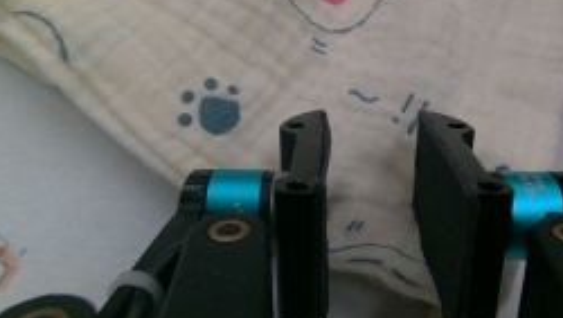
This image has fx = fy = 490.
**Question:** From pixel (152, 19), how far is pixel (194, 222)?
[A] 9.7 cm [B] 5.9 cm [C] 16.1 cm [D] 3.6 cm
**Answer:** [B]

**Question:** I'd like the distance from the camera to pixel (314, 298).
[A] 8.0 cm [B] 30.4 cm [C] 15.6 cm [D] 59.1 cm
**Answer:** [A]

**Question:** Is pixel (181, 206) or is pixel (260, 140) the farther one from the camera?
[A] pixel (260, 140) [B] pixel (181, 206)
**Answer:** [A]

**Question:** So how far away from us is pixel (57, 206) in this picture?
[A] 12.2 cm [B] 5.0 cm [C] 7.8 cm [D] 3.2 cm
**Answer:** [A]

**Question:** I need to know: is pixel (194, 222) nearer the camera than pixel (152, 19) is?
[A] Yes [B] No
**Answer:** [A]

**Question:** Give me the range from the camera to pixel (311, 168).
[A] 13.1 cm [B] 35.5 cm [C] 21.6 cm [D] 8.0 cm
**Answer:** [D]

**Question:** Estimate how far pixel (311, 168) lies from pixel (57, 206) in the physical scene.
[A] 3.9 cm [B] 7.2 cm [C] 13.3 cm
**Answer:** [B]

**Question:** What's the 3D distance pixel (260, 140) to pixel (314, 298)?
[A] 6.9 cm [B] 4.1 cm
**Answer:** [B]

